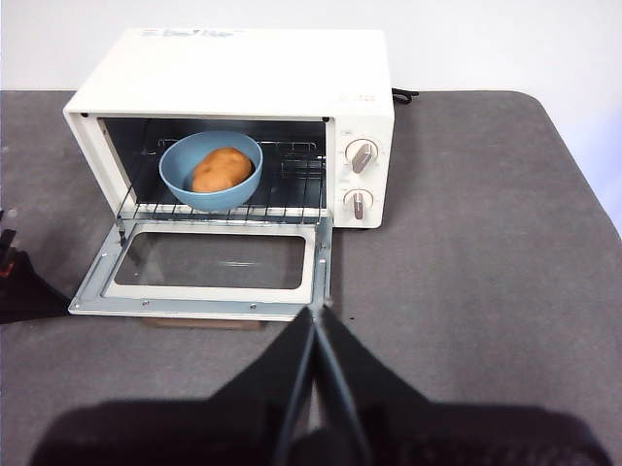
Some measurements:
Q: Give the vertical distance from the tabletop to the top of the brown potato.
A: The top of the brown potato is 12.0 centimetres above the tabletop.
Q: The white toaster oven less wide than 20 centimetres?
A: Nope
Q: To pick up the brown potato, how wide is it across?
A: For the brown potato, the width is 7.2 centimetres.
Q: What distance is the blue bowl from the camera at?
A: From the look of it, the blue bowl is 55.7 centimetres from the camera.
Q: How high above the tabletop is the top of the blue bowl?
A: Measured up from the tabletop, the highest point of the blue bowl is at 13.2 centimetres.
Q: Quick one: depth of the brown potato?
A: The depth of the brown potato is 53.1 centimetres.
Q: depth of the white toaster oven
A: The white toaster oven has a depth from the camera of 47.4 centimetres.
